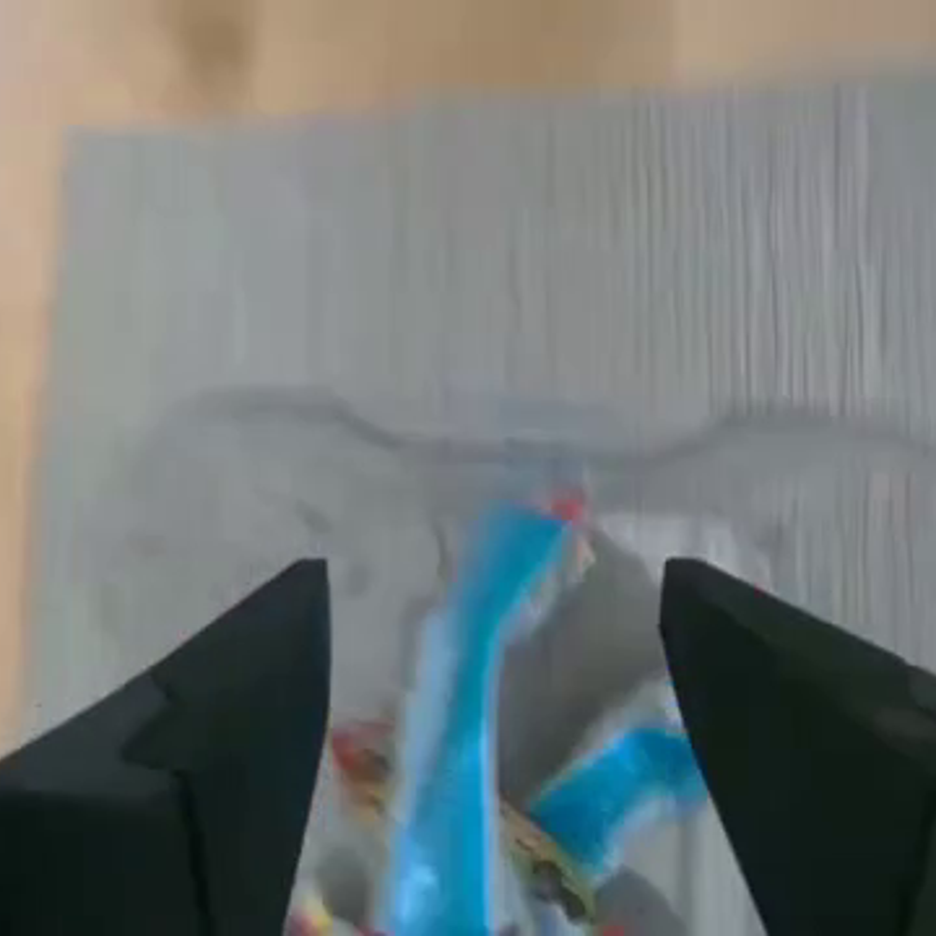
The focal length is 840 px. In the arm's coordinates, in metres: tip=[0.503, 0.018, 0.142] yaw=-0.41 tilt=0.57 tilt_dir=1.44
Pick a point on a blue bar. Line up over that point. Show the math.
Blue bar: pixel (479, 682)
Spot straight below the gripper: (526, 615)
Error right in the picture ≈ -0.012 m
Error up in the picture ≈ -0.016 m
Picture right, in the arm's axes = (cos(yaw), sin(yaw)) = (cos(-0.41), sin(-0.41)) = (0.917, -0.399)
Picture up, in the arm's axes = (-sin(yaw), cos(yaw)) = (0.399, 0.917)
Move = error right * picture right + error up * picture up = -0.012 * (0.917, -0.399) + (-0.016) * (0.399, 0.917) = (-0.017, -0.010) m
New position = tip + move = (0.503, 0.018) + (-0.017, -0.010) = (0.486, 0.008) m
Distance to move = sqrt((-0.017)^2 + (-0.010)^2) = 0.01972 m
Lined up before the move (within 0.02 m)? 0.01972 < 0.02, so yes
